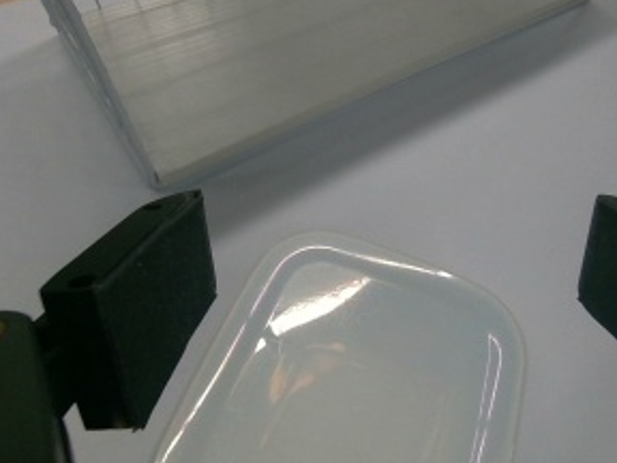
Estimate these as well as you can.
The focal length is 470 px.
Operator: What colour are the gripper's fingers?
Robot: The gripper's fingers are black.
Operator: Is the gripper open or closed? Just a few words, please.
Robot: It's open.
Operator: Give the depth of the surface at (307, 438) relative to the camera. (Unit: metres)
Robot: 0.214
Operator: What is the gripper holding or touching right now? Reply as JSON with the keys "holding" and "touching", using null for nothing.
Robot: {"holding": null, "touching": null}
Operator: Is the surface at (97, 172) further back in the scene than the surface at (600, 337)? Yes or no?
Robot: yes
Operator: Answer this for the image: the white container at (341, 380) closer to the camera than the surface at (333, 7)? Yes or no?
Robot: yes
